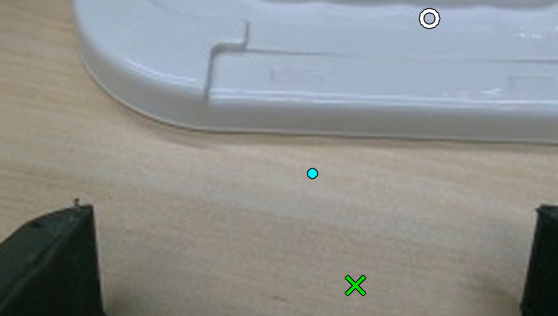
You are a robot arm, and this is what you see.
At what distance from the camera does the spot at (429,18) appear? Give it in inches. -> 5.3
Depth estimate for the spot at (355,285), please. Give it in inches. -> 4.0
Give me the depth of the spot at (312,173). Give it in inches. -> 4.6
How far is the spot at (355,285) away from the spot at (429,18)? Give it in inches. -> 2.9
